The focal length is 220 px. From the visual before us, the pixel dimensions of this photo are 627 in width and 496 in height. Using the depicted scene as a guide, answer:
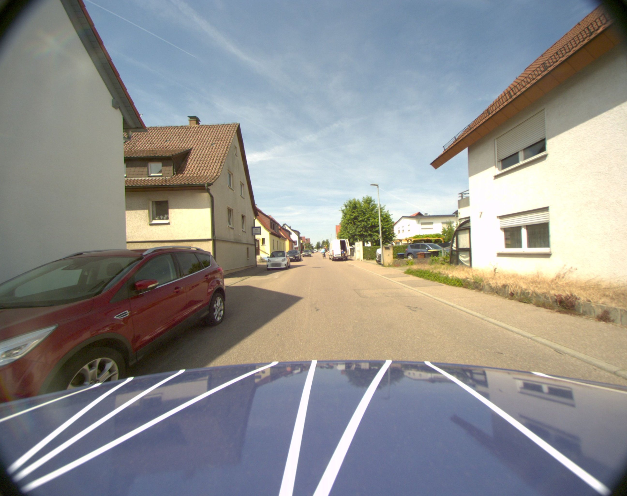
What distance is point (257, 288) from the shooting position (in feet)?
32.3

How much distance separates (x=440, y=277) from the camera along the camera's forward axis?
9064 millimetres

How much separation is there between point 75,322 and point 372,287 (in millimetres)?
8758

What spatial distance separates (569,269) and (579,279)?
31 cm

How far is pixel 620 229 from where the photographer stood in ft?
15.0

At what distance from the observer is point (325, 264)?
22.2 meters

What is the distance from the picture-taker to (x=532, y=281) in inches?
243

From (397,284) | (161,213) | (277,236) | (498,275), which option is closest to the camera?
(498,275)

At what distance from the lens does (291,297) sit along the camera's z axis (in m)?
7.78

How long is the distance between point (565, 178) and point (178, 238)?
15.2 m

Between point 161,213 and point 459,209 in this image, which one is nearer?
point 459,209

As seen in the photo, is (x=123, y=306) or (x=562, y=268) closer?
(x=123, y=306)

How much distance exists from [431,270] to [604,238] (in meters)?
5.91

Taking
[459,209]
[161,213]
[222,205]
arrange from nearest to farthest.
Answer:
[459,209] < [222,205] < [161,213]

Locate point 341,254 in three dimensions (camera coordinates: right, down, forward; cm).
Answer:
(324, 48, 2688)

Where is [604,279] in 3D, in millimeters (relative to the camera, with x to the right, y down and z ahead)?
(6370, 644, 4832)

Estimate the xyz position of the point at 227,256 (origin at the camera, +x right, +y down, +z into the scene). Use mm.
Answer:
(-5574, 381, 14055)

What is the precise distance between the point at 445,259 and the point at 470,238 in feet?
6.51

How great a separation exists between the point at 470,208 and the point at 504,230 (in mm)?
2415

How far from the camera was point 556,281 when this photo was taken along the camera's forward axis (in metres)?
5.75

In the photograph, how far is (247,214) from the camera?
744 inches

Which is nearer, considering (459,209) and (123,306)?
(123,306)

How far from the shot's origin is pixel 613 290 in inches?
183
